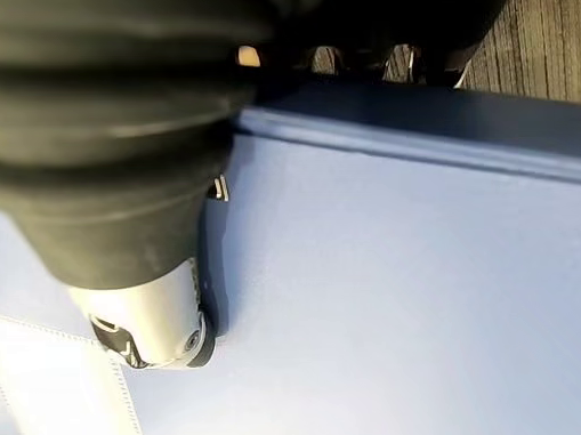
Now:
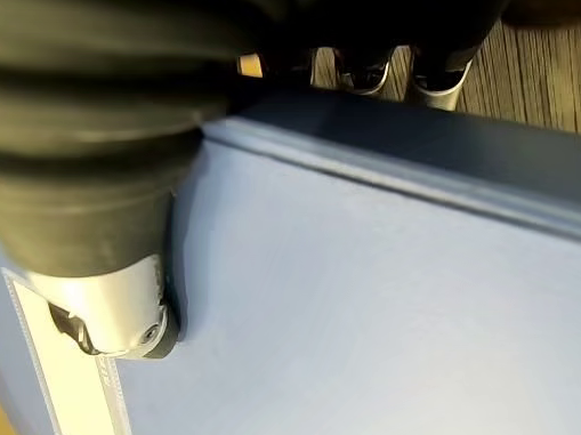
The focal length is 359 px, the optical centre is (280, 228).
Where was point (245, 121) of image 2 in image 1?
moved
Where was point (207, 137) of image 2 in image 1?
moved
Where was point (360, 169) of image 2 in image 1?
moved
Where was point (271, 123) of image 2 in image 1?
on the gripper
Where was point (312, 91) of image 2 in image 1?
on the gripper
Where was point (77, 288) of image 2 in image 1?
on the gripper
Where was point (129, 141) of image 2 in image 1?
on the gripper
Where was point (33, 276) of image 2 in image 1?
on the gripper
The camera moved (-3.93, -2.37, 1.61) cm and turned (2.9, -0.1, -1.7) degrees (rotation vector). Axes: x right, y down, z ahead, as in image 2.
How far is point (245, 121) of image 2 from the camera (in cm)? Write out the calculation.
Same point in image 1: it moved, so can't triangulate
Estimated depth ~ 6.8 cm
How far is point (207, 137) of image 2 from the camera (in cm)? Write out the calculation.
Same point in image 1: it moved, so can't triangulate
Estimated depth ~ 7.2 cm
